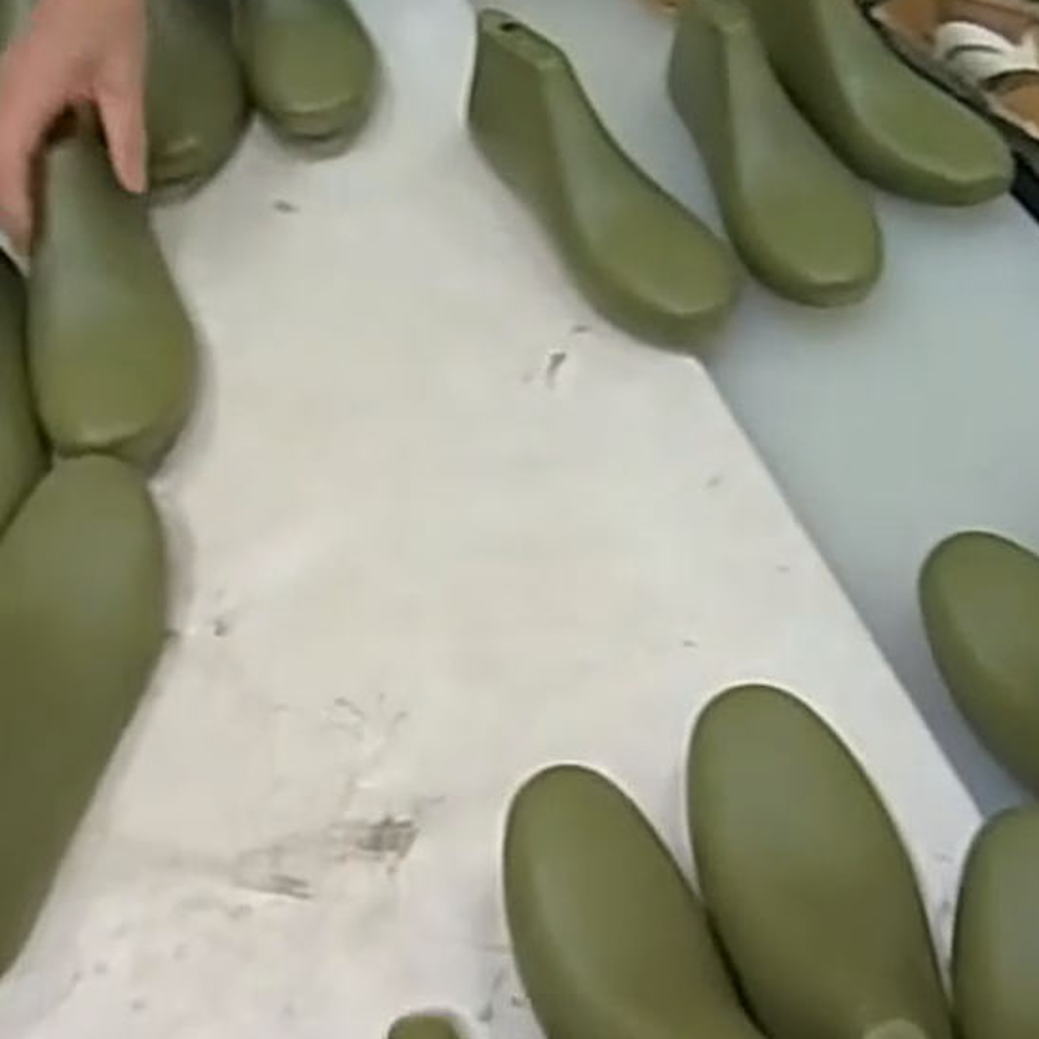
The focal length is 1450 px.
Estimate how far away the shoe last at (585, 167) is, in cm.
81.2
